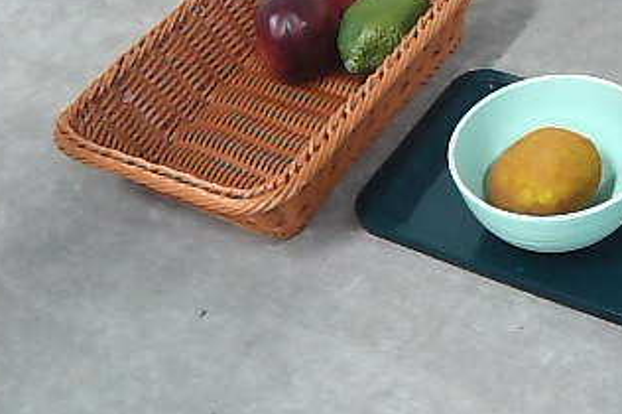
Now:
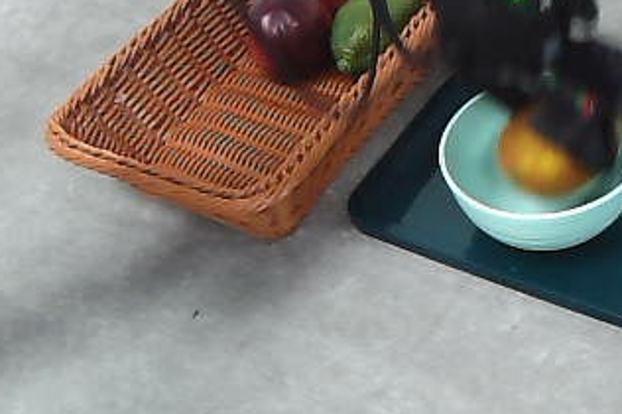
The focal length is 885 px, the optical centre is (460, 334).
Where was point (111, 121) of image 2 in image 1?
[119, 120]
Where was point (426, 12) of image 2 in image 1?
[433, 13]
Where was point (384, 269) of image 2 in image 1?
[391, 268]
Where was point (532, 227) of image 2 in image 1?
[541, 229]
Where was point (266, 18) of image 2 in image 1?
[274, 19]
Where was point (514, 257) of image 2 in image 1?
[522, 258]
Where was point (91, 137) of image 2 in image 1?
[99, 136]
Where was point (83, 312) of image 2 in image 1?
[91, 311]
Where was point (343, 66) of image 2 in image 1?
[351, 66]
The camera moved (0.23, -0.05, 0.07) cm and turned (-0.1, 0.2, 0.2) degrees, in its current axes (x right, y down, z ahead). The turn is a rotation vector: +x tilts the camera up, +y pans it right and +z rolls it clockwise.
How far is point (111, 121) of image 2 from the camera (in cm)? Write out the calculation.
Match in image 1: (119, 120)
Lens distortion: small
Corrected for the turn = (119, 120) rotated by (0.1, -0.2, -0.2) degrees = (115, 119)
Shift in x = 115 - 111 = 4 px, too small to triangulate
Depth ≈ 61.0 cm
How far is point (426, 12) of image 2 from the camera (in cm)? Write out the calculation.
Match in image 1: (433, 13)
Lens distortion: small
Corrected for the turn = (433, 13) rotated by (0.1, -0.2, -0.2) degrees = (429, 11)
Shift in x = 429 - 426 = 3 px, too small to triangulate
Depth ≈ 59.1 cm
